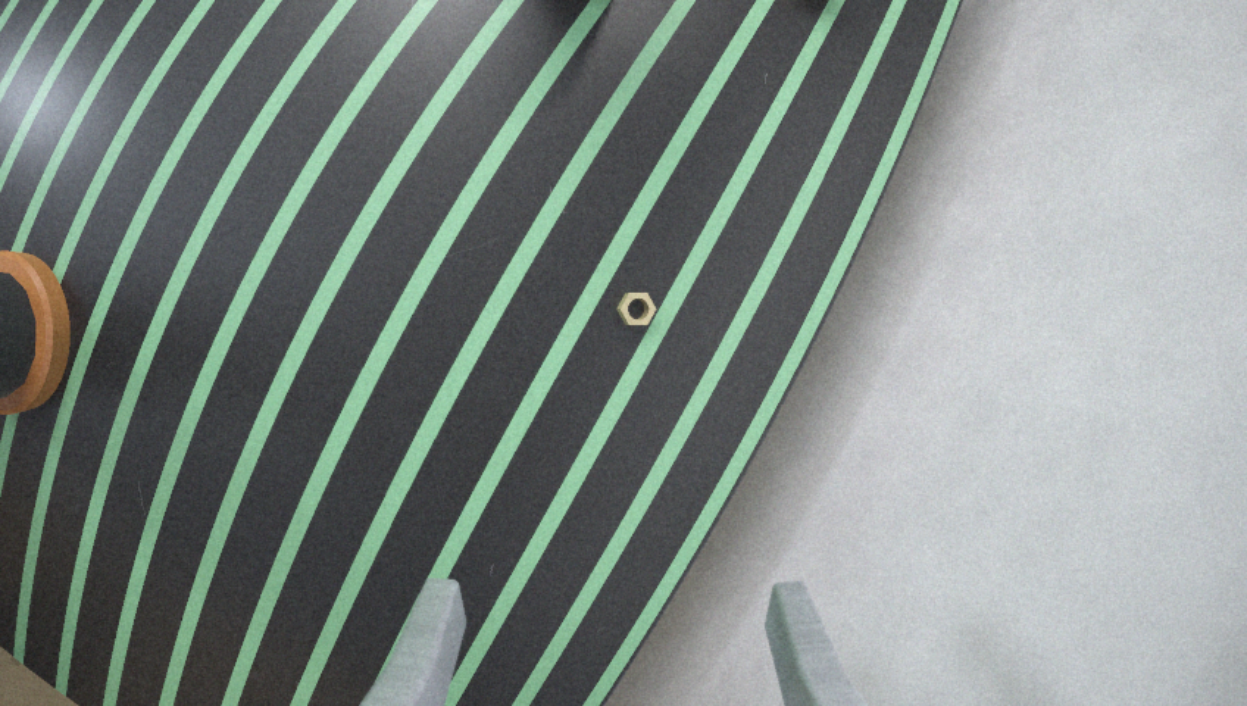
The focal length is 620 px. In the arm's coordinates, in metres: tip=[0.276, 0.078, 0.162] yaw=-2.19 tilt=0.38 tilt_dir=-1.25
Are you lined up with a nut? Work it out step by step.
Nut: pixel (646, 314)
Going straight down, the gripper lands at: (540, 453)
Offset right in the picture ≈ 0.053 m
Offset up in the picture ≈ 0.071 m
Picture right, in the arm's axes = (cos(yaw), sin(yaw)) = (cos(-2.19), sin(-2.19)) = (-0.580, -0.814)
Picture up, in the arm's axes = (-sin(yaw), cos(yaw)) = (0.814, -0.580)
Move = offset right * picture right + offset up * picture up = 0.053 * (-0.580, -0.814) + 0.071 * (0.814, -0.580) = (0.027, -0.084) m
New position = tip + move = (0.276, 0.078) + (0.027, -0.084) = (0.303, -0.006) m
Length of the move = sqrt(0.027^2 + (-0.084)^2) = 0.088 m
Lined up (within 0.02 m)? 0.088 >= 0.02, so no
